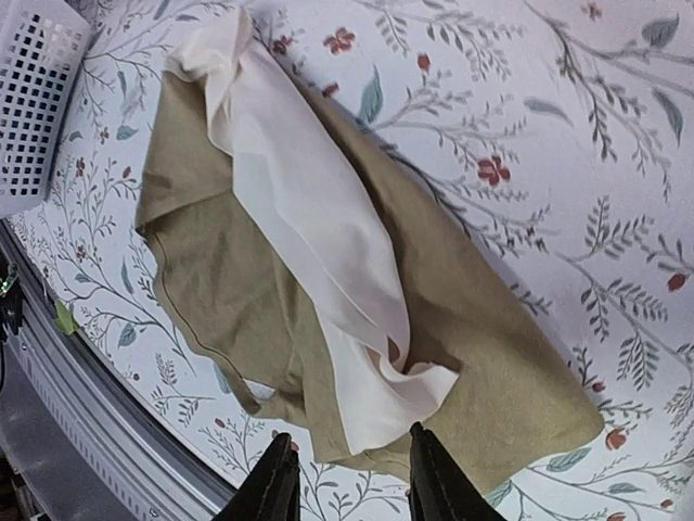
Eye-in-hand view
Tell me how much farther the gripper must advance to line up with the olive cloth at <516, 407>.
1: 41 mm
2: 24 mm
Answer: 1
Would you say the basket at <59, 42> is left or right of the gripper?
1: right
2: left
Answer: 2
In the left-right direction, how far is the olive cloth at <516, 407> from the fingers?
1: left 74 mm
2: right 74 mm
Answer: 2
In the camera on the hand, the basket at <59, 42> is how much up or down from the gripper center line?
1: down 169 mm
2: up 169 mm
Answer: 2
